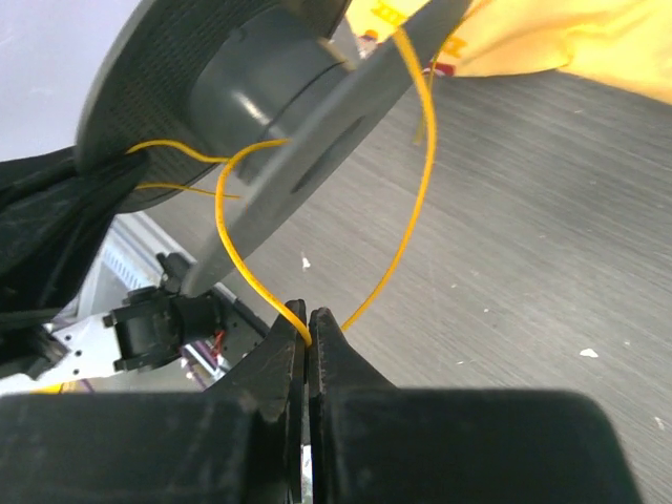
How far into the scene is the spool at [235, 79], counting from the camera? Maybe 19 centimetres.
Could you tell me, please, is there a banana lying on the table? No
Q: distance between the spool at [235, 79] and the surface at [53, 338]? They're about 14 centimetres apart.
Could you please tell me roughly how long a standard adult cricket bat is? Just under one metre
depth check: the surface at [597, 263] vs the surface at [98, 277], which is farther The more distant is the surface at [98, 277].
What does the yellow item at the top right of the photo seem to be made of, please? It seems to be made of fabric.
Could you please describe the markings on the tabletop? Small, pale specks and chips
